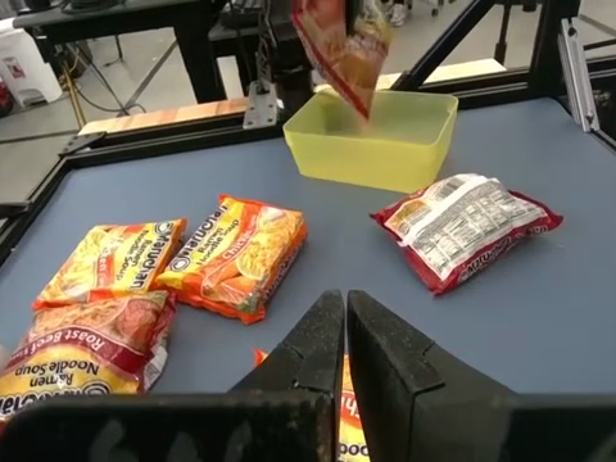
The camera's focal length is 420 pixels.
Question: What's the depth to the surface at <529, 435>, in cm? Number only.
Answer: 3.6

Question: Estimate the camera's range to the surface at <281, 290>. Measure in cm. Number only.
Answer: 38.8

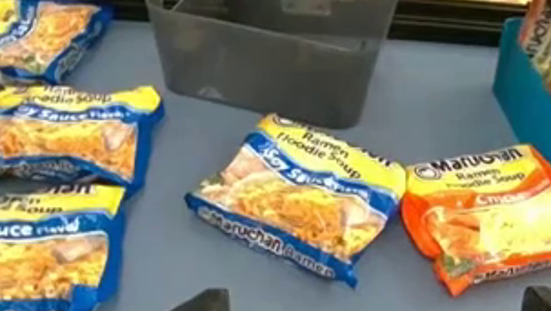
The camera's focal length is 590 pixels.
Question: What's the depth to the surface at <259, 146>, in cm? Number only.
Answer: 43.0

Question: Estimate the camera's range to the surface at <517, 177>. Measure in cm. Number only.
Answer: 42.9

